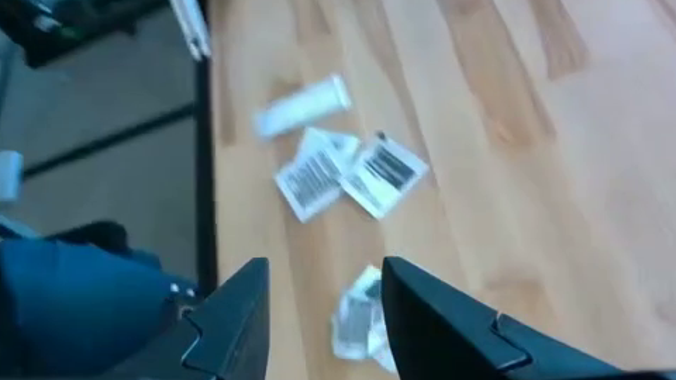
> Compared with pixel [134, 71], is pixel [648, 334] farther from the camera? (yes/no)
No.
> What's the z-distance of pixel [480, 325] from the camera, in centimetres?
7.4
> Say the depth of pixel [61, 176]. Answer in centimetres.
171.5
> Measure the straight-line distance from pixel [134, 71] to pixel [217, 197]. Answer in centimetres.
169.9
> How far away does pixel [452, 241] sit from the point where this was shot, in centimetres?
32.6
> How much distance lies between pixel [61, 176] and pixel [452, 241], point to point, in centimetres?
182.1
